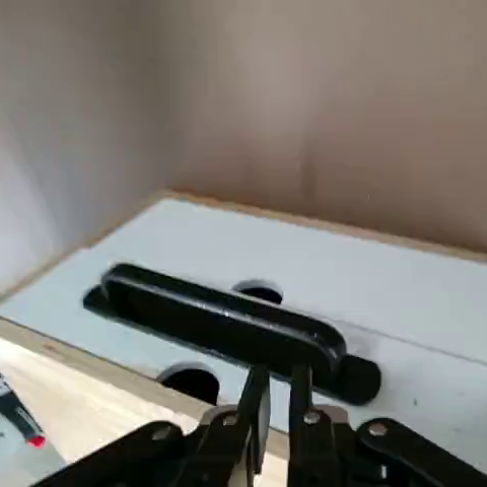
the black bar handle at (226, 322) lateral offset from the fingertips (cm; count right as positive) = -3.4
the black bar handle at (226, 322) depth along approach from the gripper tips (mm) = 63
